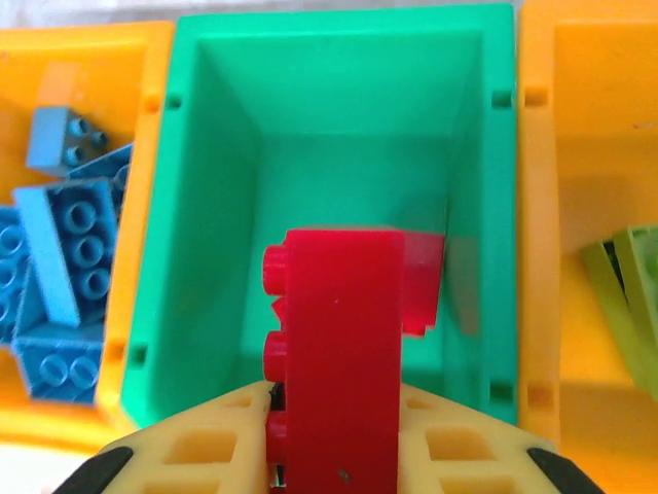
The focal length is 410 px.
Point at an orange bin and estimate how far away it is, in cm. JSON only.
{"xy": [588, 51], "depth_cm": 13.6}
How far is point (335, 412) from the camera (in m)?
0.068
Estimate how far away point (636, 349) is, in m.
0.158
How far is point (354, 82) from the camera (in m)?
0.166
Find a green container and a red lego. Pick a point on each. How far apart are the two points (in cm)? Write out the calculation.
Green container: pixel (357, 117), depth ≈ 19.5 cm
Red lego: pixel (353, 287), depth ≈ 6.6 cm
Difference across the image ≈ 7.1 cm
Depth difference = 19.5 - 6.6 = 12.9 cm
Distance = √(difference across the image² + depth difference²) = √(7.1² + 12.9²) = 14.7 cm
